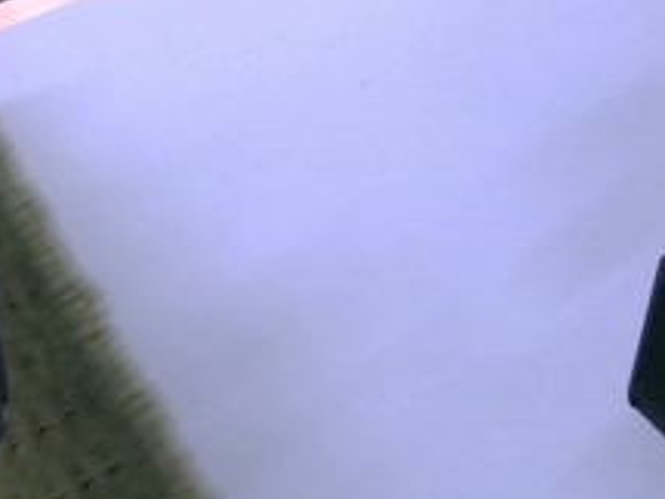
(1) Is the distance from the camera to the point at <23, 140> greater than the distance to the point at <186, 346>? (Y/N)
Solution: Y
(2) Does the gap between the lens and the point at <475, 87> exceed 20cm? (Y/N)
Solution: Y
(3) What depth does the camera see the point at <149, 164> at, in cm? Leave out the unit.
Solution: 29.6
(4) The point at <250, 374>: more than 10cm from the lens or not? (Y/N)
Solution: Y
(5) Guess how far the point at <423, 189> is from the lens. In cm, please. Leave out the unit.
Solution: 30.5
